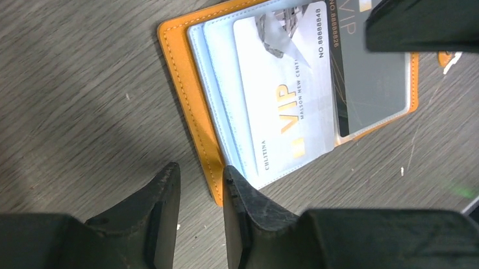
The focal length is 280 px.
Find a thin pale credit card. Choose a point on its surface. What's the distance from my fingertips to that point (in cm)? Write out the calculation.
Where the fingertips would meet: pixel (199, 168), depth ≈ 14.9 cm
Thin pale credit card: pixel (282, 37), depth ≈ 14.3 cm
Ahead = object depth − fingertip depth = 14.3 − 14.9 = -0.6 cm
Right of the fingertips ≈ 4.2 cm
Down from the fingertips ≈ -6.8 cm
Total distance = √(ahead² + right² + down²) = √((-0.6)² + 4.2² + (-6.8)²) = 8.0 cm
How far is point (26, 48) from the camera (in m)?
0.113
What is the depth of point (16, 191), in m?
0.127
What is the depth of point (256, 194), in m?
0.098
